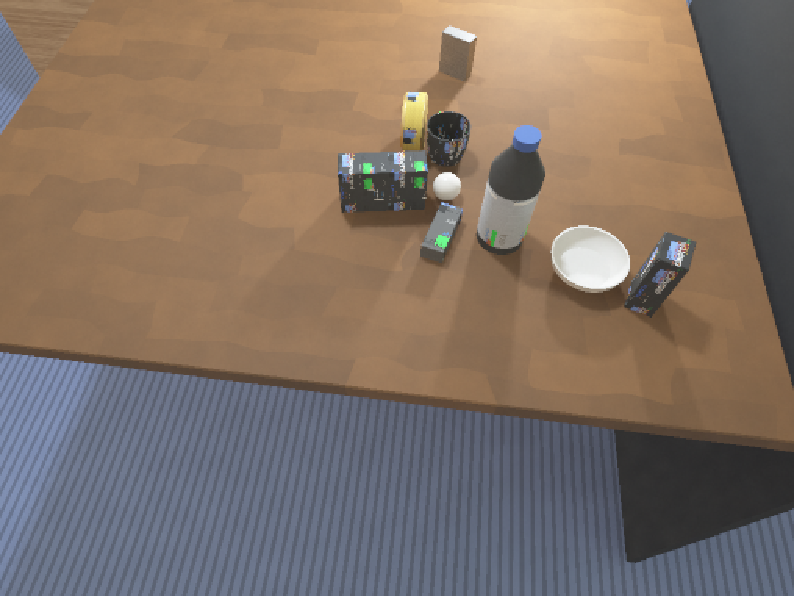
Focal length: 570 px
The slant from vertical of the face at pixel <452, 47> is 0°.
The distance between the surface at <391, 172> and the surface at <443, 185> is 8.7 centimetres.
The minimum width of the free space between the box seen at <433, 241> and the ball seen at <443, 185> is 1.5 centimetres.
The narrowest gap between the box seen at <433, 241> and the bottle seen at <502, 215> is 2.6 centimetres.
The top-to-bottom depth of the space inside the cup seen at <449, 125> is 5.6 centimetres.
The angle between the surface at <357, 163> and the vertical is 90°.
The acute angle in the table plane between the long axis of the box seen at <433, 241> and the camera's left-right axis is 68°.
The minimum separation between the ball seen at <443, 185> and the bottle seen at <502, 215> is 5.0 centimetres.
